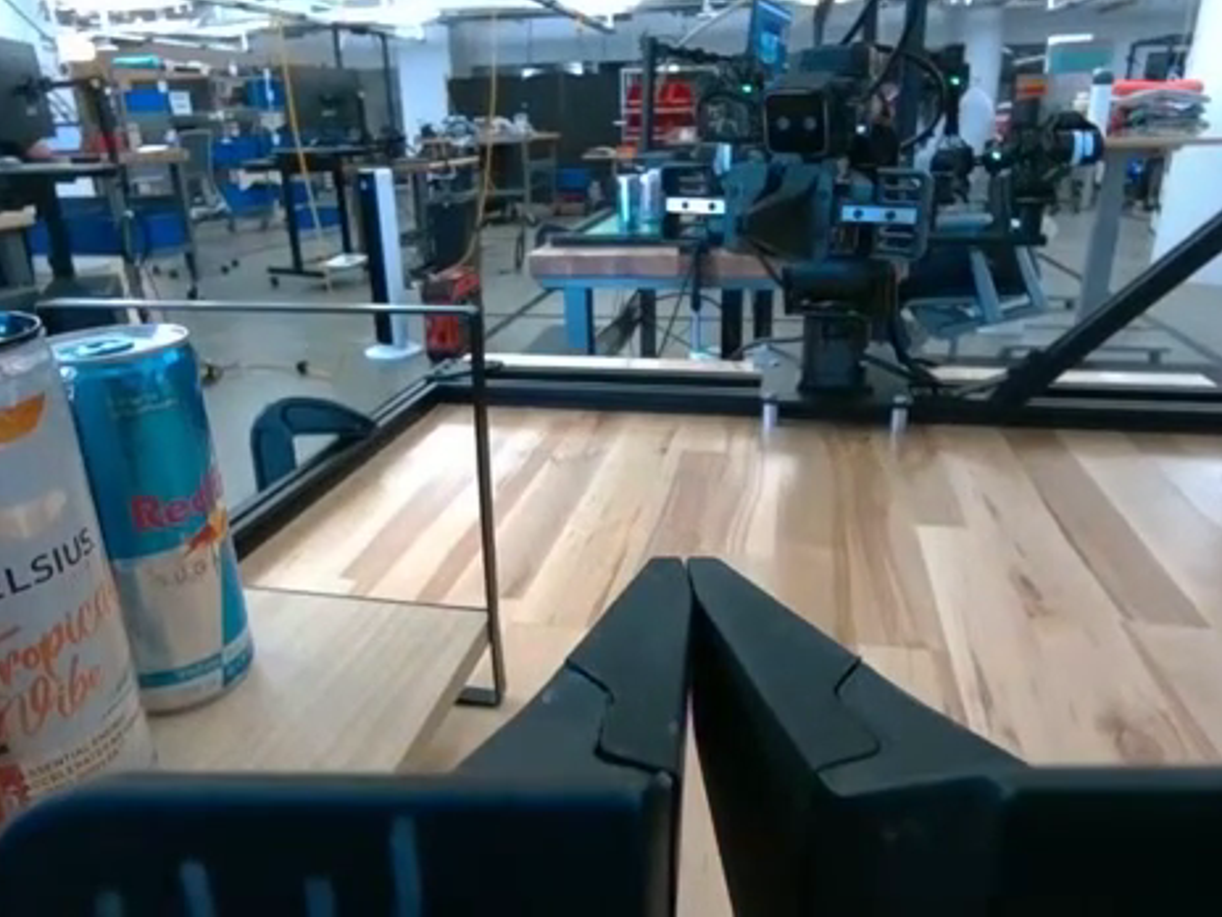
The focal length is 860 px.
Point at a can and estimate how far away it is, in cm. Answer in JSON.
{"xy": [127, 364], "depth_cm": 27.8}
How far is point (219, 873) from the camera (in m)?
0.036
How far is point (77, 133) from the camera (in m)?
4.265
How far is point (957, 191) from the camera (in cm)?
239.7
